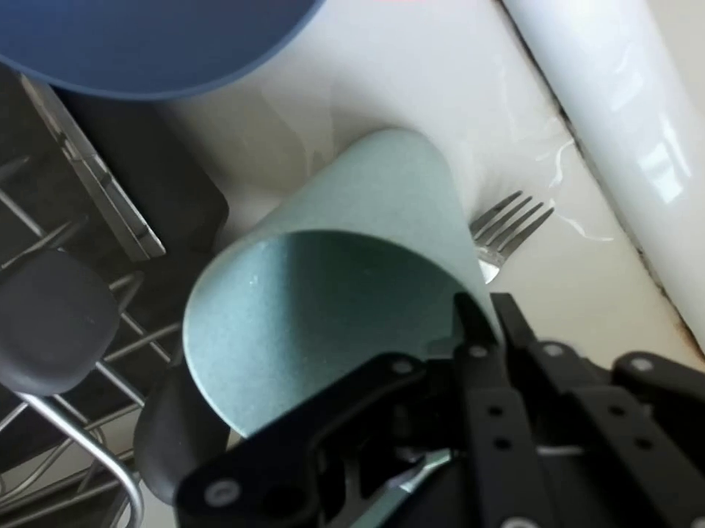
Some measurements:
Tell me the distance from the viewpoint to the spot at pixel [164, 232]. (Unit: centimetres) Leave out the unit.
26.5
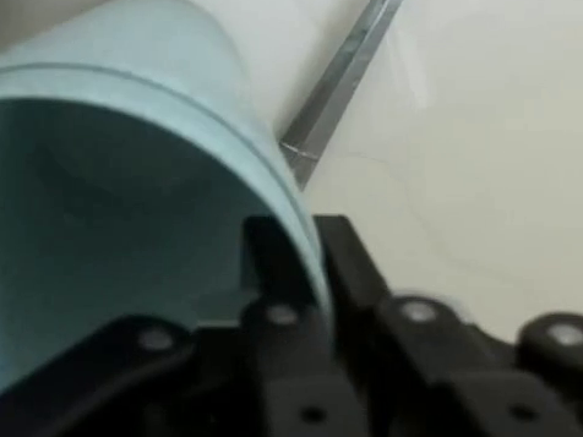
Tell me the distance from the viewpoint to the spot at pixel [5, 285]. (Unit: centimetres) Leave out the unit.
20.0
